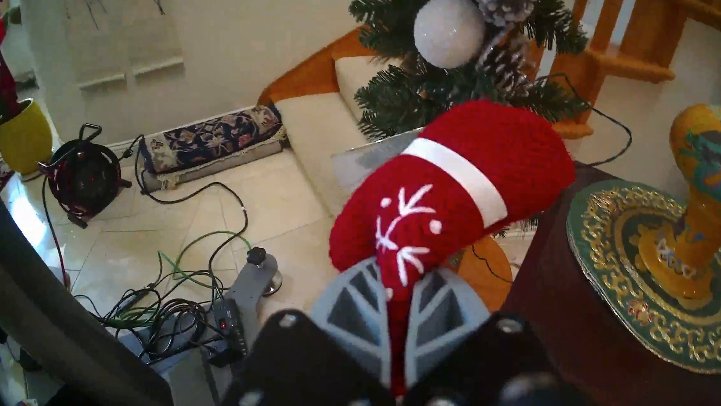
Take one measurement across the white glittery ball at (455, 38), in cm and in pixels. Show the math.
Physical span ≈ 6.6 cm
Opposite edges: (426, 4), (472, 58)
Span in the image = √((472 − 426)² + (58 − 4)²) = 71 px
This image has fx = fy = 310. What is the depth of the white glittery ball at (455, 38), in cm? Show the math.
Distance = focal length × physical span / span in the image = 310 × 6.6 / 71 = 28.8 cm
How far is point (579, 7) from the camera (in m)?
0.671
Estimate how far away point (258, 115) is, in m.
1.501
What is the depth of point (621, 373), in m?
0.198
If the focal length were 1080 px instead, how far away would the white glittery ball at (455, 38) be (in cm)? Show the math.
Distance = focal length × physical span / span in the image = 1080 × 6.6 / 71 = 100.4 cm
